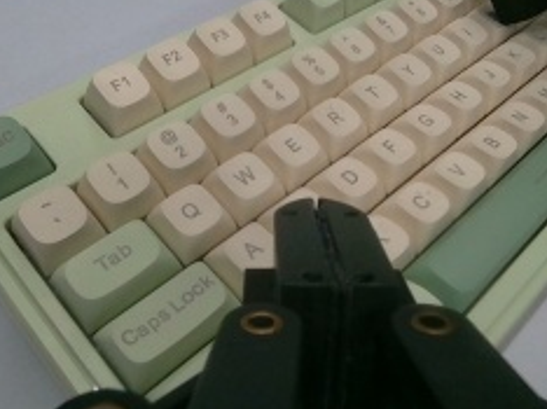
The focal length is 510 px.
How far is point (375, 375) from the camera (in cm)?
7.4
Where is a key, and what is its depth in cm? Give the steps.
Location: (111, 274)
Opposite edges: (68, 305), (157, 241)
Size in pixels = √((157 − 68)² + (305 − 241)²) = 110 px
Real size ≈ 2.5 cm
Distance from the camera = focal length × real size / size in pixels = 510 × 2.5 / 110 = 11.6 cm
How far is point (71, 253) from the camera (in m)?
0.125
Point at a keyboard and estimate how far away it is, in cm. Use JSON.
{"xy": [356, 92], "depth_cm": 16.7}
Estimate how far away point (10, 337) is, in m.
0.142
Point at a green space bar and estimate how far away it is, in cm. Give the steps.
Location: (459, 265)
Opposite edges: (506, 179), (546, 218)
Size in pixels = √((546 − 506)² + (218 − 179)²) = 56 px
Real size ≈ 1.6 cm
Distance from the camera = focal length × real size / size in pixels = 510 × 1.6 / 56 = 14.6 cm
